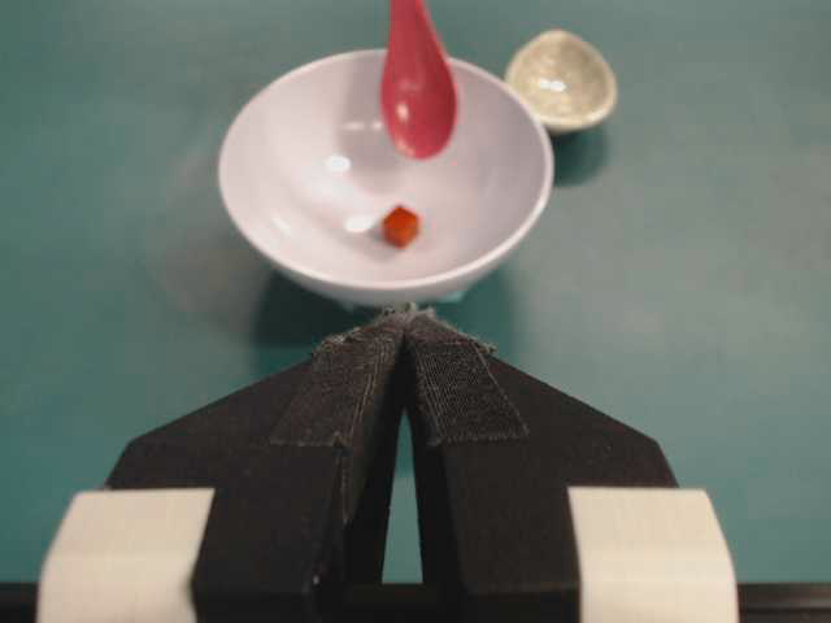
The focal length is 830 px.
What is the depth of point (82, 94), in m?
0.312
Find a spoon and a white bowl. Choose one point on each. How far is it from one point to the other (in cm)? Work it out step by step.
Spoon: at (417, 83), depth ≈ 26.0 cm
White bowl: at (313, 174), depth ≈ 26.0 cm
Gap in the image plane ≈ 4.4 cm
Depth gap = 26.0 - 26.0 = 0.0 cm
Straight-line distance = √(gap in the image plane² + depth gap²) = √(4.4² + 0.0²) = 4.4 cm
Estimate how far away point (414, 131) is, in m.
0.268
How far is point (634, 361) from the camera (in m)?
0.241
